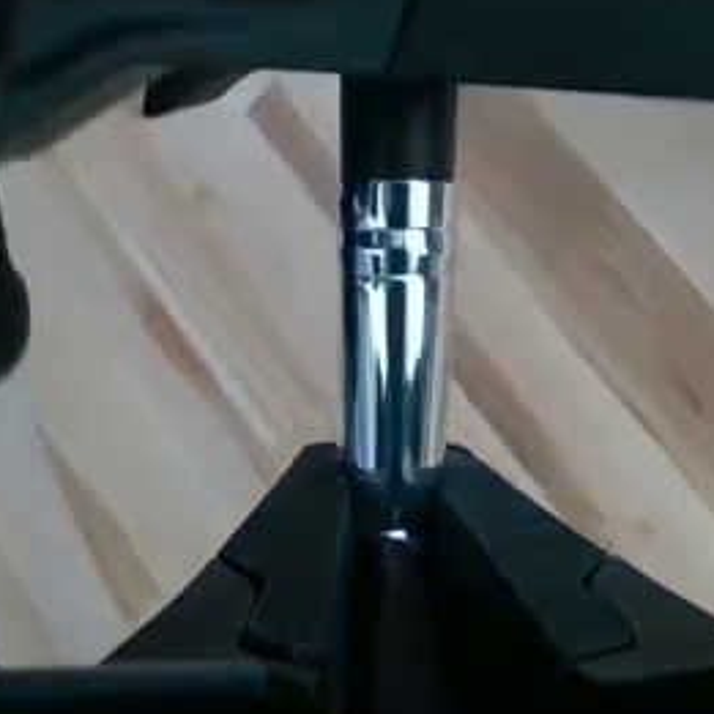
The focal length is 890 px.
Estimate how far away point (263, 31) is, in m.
0.080
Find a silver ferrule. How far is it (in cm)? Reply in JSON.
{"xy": [398, 231], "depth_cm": 9.2}
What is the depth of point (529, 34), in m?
0.079
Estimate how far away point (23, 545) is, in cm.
46.5
